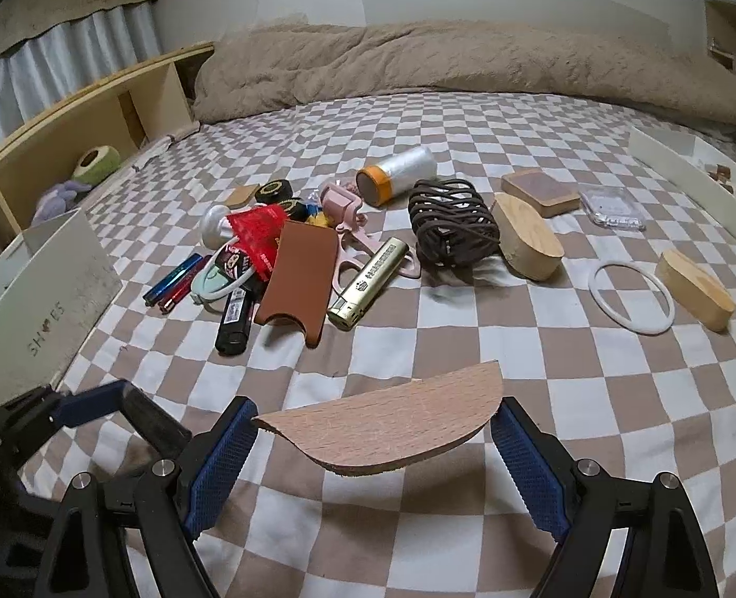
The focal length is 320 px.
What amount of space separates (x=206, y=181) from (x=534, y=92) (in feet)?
2.620

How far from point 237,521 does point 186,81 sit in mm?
1257

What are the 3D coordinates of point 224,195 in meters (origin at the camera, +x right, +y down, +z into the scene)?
(-0.224, -0.163, 0.453)

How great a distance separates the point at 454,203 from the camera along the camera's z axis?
0.233m

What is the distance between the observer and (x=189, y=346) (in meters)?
0.232

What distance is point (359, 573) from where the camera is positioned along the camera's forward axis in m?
0.107

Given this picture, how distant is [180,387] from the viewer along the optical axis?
0.669 feet

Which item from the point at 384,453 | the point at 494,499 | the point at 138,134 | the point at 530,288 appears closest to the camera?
the point at 384,453

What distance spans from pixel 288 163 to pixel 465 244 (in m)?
0.369

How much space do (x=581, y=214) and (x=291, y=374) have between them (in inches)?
12.20

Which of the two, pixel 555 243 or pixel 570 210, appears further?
pixel 570 210

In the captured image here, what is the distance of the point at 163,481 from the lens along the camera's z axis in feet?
0.200

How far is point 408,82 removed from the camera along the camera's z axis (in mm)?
716

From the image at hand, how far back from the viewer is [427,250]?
22.7 cm

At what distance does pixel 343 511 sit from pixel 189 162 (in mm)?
735

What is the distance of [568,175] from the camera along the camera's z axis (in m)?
0.330

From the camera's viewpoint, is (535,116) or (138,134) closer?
(535,116)

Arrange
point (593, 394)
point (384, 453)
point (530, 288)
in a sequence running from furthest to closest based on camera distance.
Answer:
point (530, 288) → point (593, 394) → point (384, 453)

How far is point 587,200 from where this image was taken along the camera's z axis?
0.904ft

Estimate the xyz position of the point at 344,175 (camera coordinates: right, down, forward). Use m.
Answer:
(-0.030, -0.161, 0.401)

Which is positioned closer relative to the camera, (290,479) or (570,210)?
(290,479)

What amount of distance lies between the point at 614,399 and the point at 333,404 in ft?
0.520

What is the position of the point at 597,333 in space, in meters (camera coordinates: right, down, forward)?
(0.149, 0.021, 0.173)
